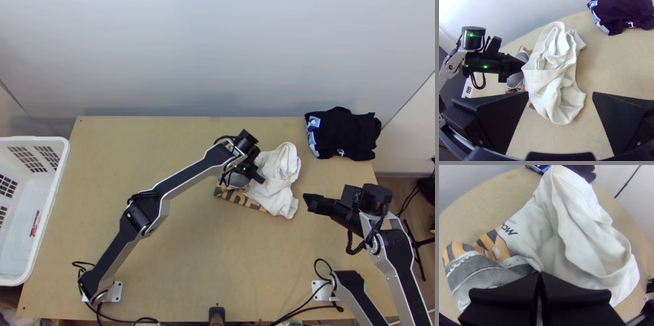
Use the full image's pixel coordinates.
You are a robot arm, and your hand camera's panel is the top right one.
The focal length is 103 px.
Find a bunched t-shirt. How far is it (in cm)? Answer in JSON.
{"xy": [552, 74], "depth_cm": 22.5}
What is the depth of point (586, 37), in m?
0.341
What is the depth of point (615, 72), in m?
0.240
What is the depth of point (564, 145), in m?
0.201
